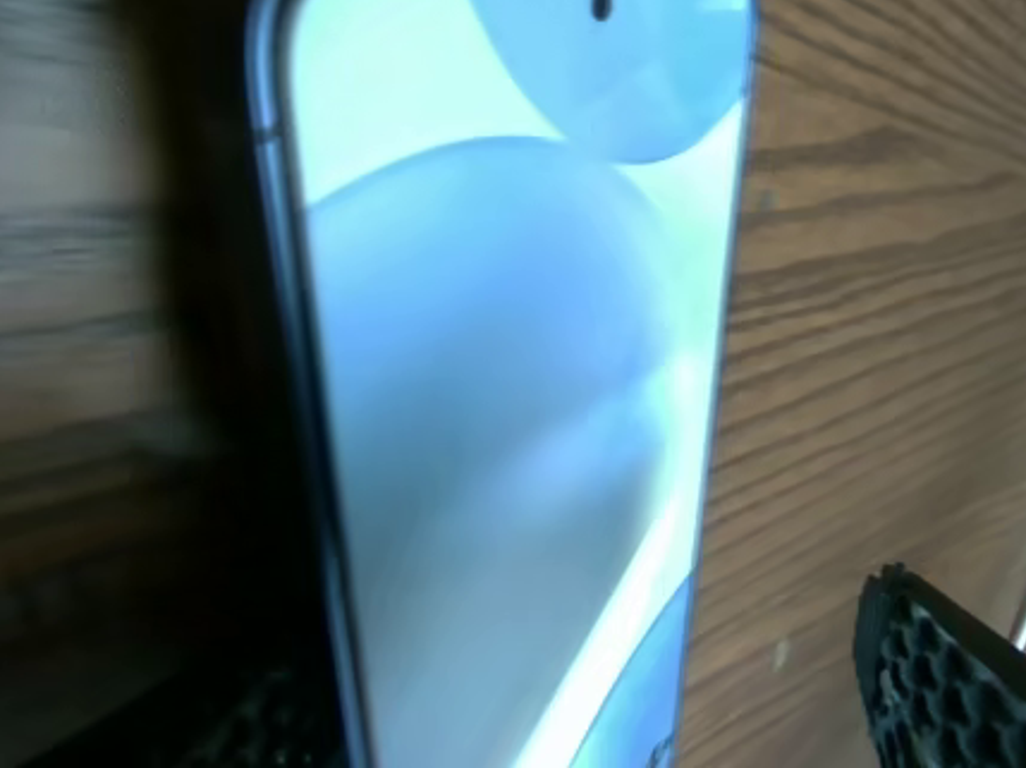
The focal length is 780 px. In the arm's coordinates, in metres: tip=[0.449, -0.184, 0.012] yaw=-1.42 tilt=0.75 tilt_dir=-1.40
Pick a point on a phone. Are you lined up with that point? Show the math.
Phone: pixel (501, 77)
Going straight down, the gripper lands at: (536, 576)
Error right in the image ≈ -0.003 m
Error up in the image ≈ 0.062 m
Image right, in the arm's axes = (cos(yaw), sin(yaw)) = (cos(-1.42), sin(-1.42)) = (0.150, -0.989)
Image up, in the arm's axes = (-sin(yaw), cos(yaw)) = (0.989, 0.150)
Move = error right · image right + error up · image up = -0.003 · (0.150, -0.989) + 0.062 · (0.989, 0.150) = (0.061, 0.012) m
Target = tip + move = (0.449, -0.184) + (0.061, 0.012) = (0.510, -0.172) m
Length of the move = √(0.061² + 0.012²) = 0.062 m
Lined up (within 0.02 m)? 0.062 ≥ 0.02, so no
